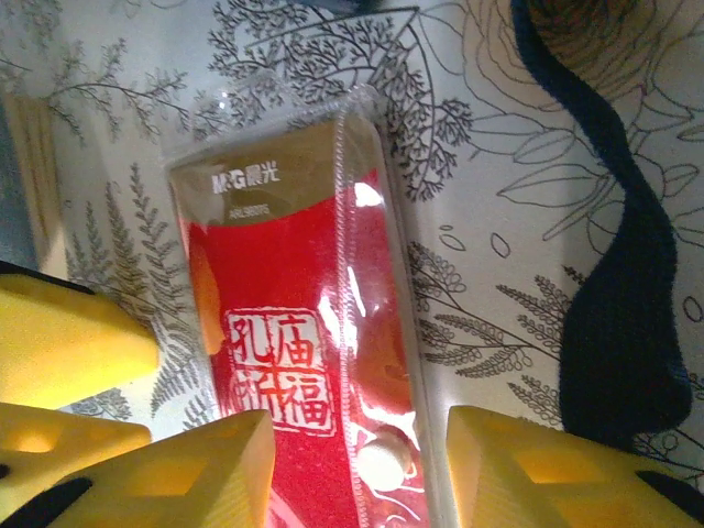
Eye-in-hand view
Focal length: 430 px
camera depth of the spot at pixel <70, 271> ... 190 millimetres
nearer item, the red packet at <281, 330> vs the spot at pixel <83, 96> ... the red packet at <281, 330>
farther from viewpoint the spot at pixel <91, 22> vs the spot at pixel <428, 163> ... the spot at pixel <91, 22>
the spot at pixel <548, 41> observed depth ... 77 millimetres
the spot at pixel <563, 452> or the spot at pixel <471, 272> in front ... the spot at pixel <563, 452>
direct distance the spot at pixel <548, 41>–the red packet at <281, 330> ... 89 millimetres
